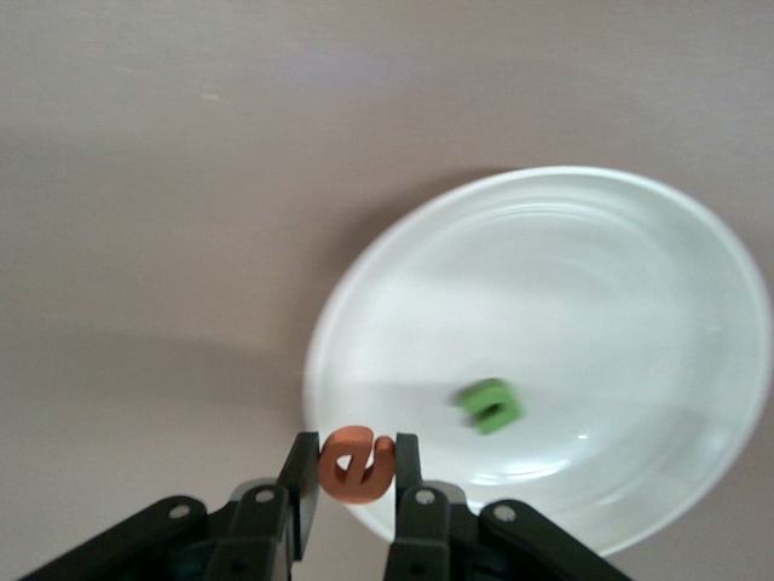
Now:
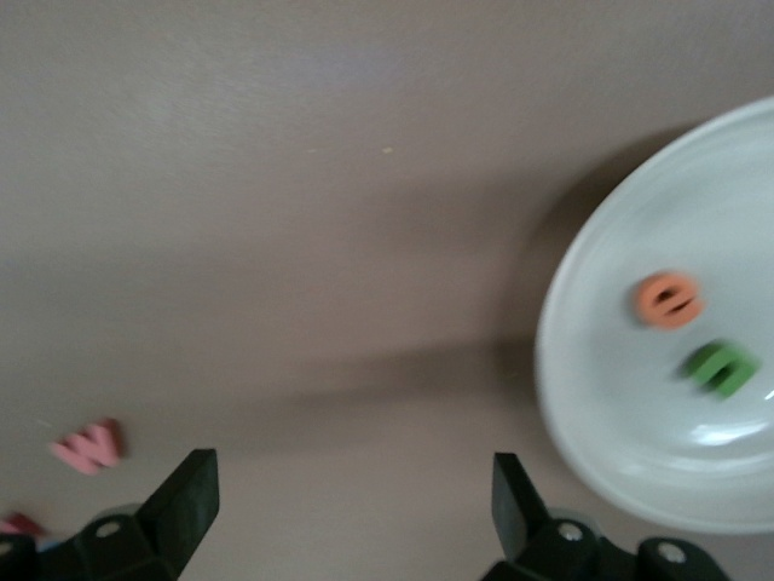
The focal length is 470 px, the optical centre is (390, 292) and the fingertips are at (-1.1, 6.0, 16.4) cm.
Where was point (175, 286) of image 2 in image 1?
out of view
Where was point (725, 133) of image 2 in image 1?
[516, 187]
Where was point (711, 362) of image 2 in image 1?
[482, 397]
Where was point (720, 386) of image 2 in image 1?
[485, 421]
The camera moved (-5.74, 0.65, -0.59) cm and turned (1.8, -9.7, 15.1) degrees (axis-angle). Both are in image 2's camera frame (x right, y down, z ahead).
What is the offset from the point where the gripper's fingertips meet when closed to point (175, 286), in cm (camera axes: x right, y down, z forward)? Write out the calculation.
In image 1: out of view, so can't triangulate
Depth ~ 23.1 cm
Right of the camera = (x - centre x) * depth / focal length = (175 - 390) * 23.1 / 470 = -10.6 cm
Down from the camera = (y - centre y) * depth / focal length = (286 - 292) * 23.1 / 470 = -0.3 cm
Offset = (right, down, depth) - fingertips = (-10.6, -0.3, 23.1) - (-1.1, 6.0, 16.4) = (-9.5, -6.3, 6.7) cm
Between the fingers? no
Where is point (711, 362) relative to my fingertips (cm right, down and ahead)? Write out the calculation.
In image 1: (482, 397)
Lens distortion: small
Corrected for the turn = (482, 397) rotated by (-1.8, 9.7, -15.1) degrees = (597, 378)
Disparity in x = 597 - 711 = -114 px
Pixels from centre = 597 - 390 = 207 px
Depth = (focal length * move right - pixels from centre * move ahead) / disparity = (470 * (-5.74) - 207 * (-0.59)) / (-114) = (-2697.8 - (-122.13)) / (-114) = -2575.67 / (-114) = 22.6 cm
Right of the camera ~ 15.7 cm
Down from the camera ~ 3.4 cm
Offset = (right, down, depth) - fingertips = (15.7, 3.4, 22.6) - (-1.1, 6.0, 16.4) = (16.8, -2.6, 6.2) cm
Between the fingers? no
